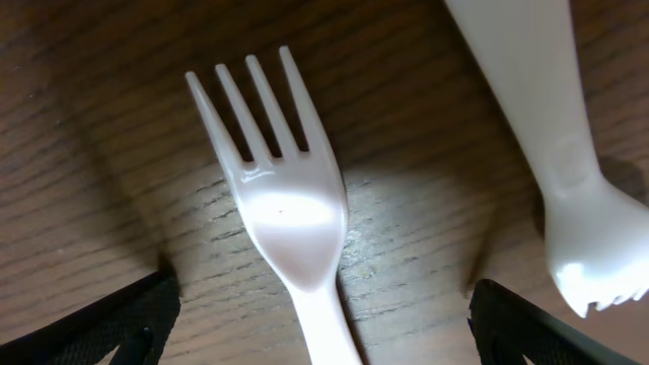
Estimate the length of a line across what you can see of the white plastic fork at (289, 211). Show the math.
Actual size ≈ 2.6 cm
Endpoints: (246, 229), (344, 189)
Apparent size = √((344 - 246)² + (229 - 189)²) = 106 px
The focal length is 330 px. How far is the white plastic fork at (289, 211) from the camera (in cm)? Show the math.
Distance = focal length · actual size / apparent size = 330 · 2.6 / 106 = 8.1 cm
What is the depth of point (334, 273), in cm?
9.1
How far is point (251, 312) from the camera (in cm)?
10.3
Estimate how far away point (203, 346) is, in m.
0.111
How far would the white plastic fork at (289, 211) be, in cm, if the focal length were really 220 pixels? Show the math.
Distance = focal length · actual size / apparent size = 220 · 2.6 / 106 = 5.4 cm
